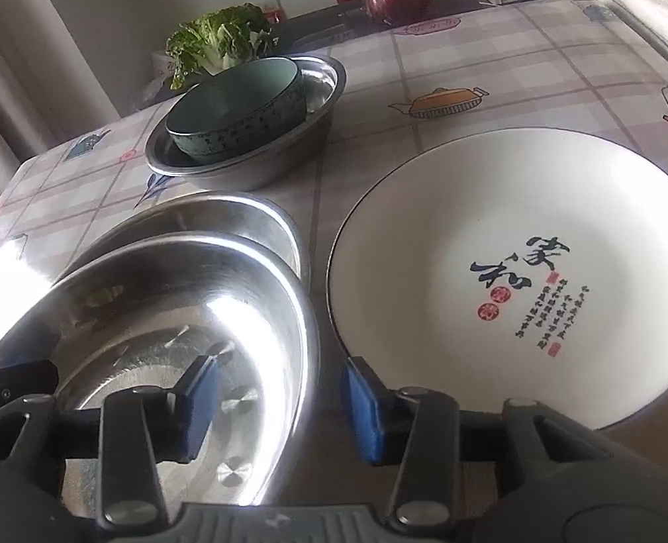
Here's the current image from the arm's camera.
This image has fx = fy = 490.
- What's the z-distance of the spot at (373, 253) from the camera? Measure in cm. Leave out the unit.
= 25.0
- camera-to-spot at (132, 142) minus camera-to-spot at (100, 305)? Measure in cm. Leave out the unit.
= 29.8
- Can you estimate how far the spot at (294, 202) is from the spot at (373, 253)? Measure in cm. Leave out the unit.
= 10.8
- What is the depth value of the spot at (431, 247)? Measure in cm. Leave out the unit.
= 26.1
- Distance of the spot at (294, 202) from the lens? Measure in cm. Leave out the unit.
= 34.0
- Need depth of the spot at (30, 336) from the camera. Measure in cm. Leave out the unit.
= 20.7
